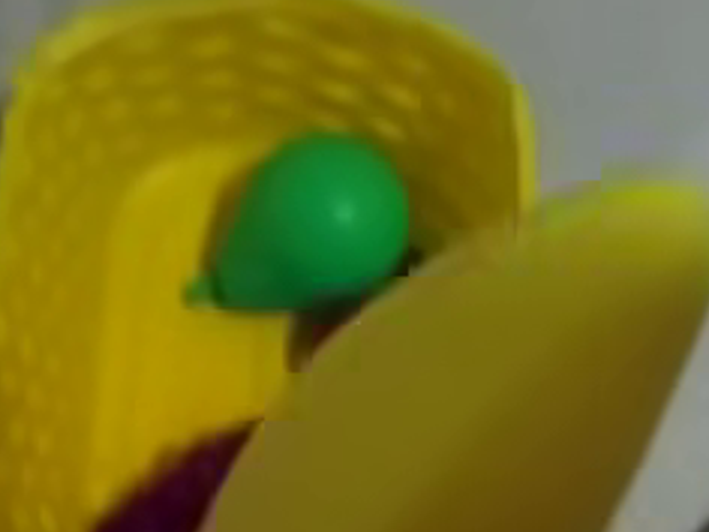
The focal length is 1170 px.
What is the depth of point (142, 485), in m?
0.48
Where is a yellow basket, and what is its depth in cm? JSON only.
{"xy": [43, 347], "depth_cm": 45.9}
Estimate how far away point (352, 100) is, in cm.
47.7
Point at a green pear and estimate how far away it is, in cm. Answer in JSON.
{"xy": [313, 217], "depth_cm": 46.1}
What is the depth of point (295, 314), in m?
0.49
